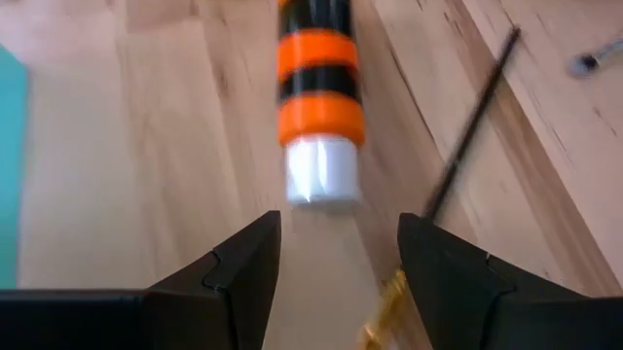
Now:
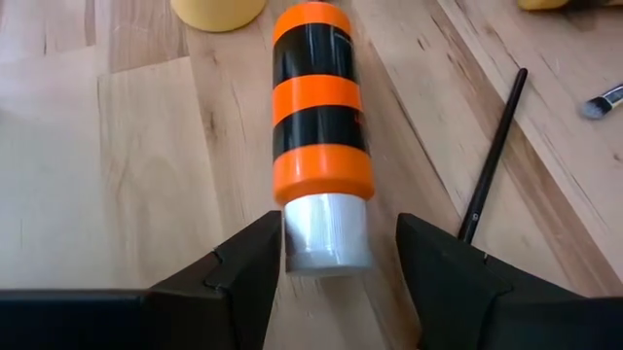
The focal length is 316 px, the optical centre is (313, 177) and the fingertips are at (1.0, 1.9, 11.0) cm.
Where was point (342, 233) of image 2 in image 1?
[335, 171]
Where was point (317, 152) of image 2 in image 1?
[316, 101]
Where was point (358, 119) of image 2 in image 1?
[353, 72]
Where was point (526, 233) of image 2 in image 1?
[503, 179]
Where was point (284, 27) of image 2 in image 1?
out of view
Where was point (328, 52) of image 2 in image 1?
[327, 8]
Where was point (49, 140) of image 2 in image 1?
[78, 95]
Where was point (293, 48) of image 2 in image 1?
[294, 3]
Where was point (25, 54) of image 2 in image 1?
[51, 15]
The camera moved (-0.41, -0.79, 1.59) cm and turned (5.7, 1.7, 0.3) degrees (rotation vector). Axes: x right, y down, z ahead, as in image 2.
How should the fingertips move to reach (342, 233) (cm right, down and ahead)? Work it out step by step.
Match in image 1: (335, 171)
Lens distortion: small
Without the rotation = (335, 171) rotated by (-5.7, -1.7, -0.3) degrees = (326, 202)
Shift in y = 202 − 233 = -31 px
Pixels from centre = 202 − 177 = 25 px
Depth = (focal length × move down − pixels from centre × move ahead) ÷ shift = (316 × (-0.79) − 25 × 1.59) ÷ (-31) = (-249.64 − 39.75) ÷ (-31) = -289.39 ÷ (-31) = 9.3 cm
Right of the camera = (x − centre x) × depth ÷ focal length = (342 − 313) × 9.3 ÷ 316 = 0.9 cm
Down from the camera = (y − centre y) × depth ÷ focal length = (233 − 177) × 9.3 ÷ 316 = 1.6 cm
From the fingertips = (right, down, depth) − fingertips = (0.9, 1.6, 9.3) − (1.0, 1.9, 11.0) = (-0.1, -0.3, -1.7) cm
Would the fingertips close on that exact spot? yes
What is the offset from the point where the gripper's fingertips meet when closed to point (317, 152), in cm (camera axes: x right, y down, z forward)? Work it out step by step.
Match in image 1: (316, 101)
Lens distortion: small
Without the rotation = (316, 101) rotated by (-5.7, -1.7, -0.3) degrees = (306, 134)
Shift in y = 134 − 152 = -18 px
Pixels from centre = 134 − 177 = -43 px
Depth = (focal length × move down − pixels from centre × move ahead) ÷ shift = (316 × (-0.79) − (-43) × 1.59) ÷ (-18) = (-249.64 − (-68.37)) ÷ (-18) = -181.27 ÷ (-18) = 10.1 cm
Right of the camera = (x − centre x) × depth ÷ focal length = (317 − 313) × 10.1 ÷ 316 = 0.1 cm
Down from the camera = (y − centre y) × depth ÷ focal length = (152 − 177) × 10.1 ÷ 316 = -0.8 cm
From the fingertips = (right, down, depth) − fingertips = (0.1, -0.8, 10.1) − (1.0, 1.9, 11.0) = (-0.9, -2.7, -0.9) cm
Would the fingertips close on that exact spot? no
